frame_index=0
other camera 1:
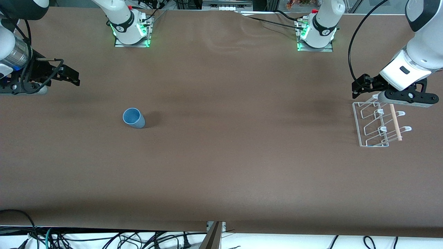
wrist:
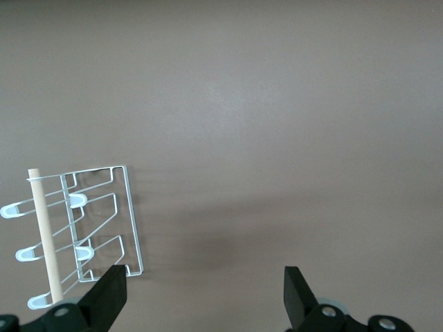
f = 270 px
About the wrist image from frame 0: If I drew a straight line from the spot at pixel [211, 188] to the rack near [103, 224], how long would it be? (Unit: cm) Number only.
23.1
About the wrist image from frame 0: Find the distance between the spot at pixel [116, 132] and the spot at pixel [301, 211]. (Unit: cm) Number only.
40.0
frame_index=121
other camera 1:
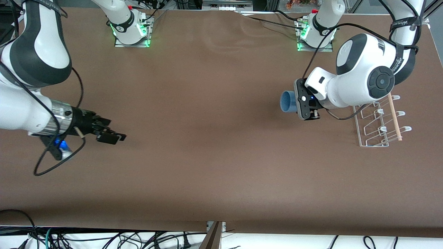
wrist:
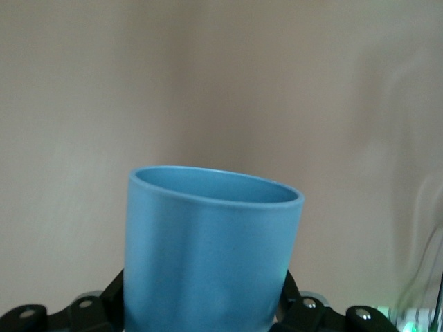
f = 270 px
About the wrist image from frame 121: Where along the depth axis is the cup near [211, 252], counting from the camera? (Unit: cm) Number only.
9.7
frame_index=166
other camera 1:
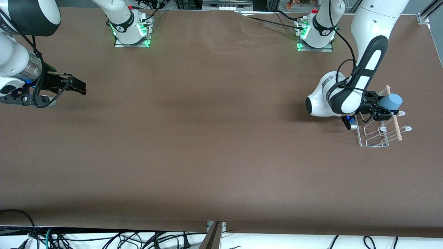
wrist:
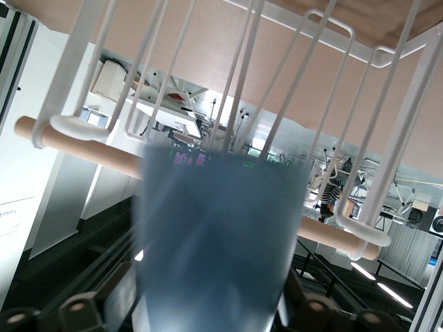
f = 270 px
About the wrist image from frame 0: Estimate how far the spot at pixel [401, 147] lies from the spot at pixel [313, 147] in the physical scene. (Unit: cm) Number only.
17.3
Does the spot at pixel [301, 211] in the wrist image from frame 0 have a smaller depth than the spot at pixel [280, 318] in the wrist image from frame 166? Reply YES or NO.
NO
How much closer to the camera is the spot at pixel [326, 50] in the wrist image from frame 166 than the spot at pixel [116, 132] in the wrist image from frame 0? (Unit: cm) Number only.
26.7
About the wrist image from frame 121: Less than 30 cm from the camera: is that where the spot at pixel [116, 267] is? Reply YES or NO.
NO
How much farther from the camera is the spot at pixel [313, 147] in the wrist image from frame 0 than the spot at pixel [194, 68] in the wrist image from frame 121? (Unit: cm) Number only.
9.4
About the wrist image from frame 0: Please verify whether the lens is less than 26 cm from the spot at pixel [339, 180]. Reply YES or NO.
NO
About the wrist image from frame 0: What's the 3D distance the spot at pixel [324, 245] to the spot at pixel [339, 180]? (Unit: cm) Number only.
13.5
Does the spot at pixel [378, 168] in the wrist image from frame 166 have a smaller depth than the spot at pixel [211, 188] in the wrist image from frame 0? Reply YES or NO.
YES
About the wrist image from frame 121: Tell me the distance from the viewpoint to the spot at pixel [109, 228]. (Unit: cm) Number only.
38.1
